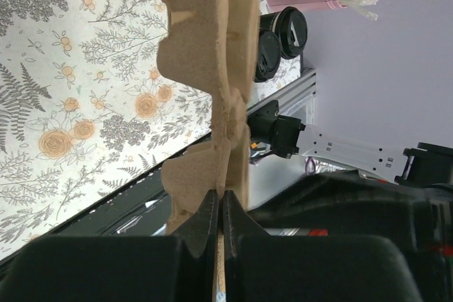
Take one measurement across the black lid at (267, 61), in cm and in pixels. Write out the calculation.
Actual size ≈ 7.9 cm
Endpoints: (266, 80), (271, 31)
Size in the image = √((271 − 266)² + (80 − 31)²) = 49 px
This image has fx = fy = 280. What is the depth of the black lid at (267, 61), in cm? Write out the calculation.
Depth = focal length × actual size ÷ size in the image = 280 × 7.9 ÷ 49 = 45.1 cm
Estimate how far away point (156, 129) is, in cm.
48.6
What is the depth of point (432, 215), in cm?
12.0
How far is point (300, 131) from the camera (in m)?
0.563
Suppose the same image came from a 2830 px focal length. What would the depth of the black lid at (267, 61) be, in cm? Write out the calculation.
Depth = focal length × actual size ÷ size in the image = 2830 × 7.9 ÷ 49 = 456.3 cm
